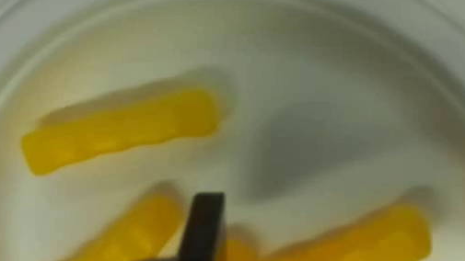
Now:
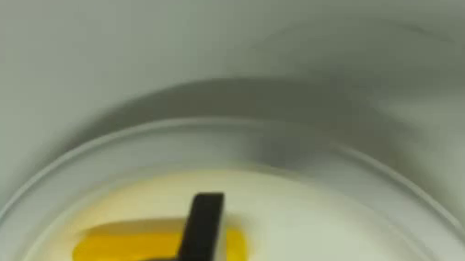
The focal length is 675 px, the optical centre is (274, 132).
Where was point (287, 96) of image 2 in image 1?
out of view
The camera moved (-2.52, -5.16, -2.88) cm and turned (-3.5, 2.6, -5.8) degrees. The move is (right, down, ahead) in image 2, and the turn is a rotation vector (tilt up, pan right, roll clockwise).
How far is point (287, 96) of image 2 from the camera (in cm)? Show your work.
Same point in image 1: out of view, so can't triangulate
Estimated depth ≈ 18.8 cm
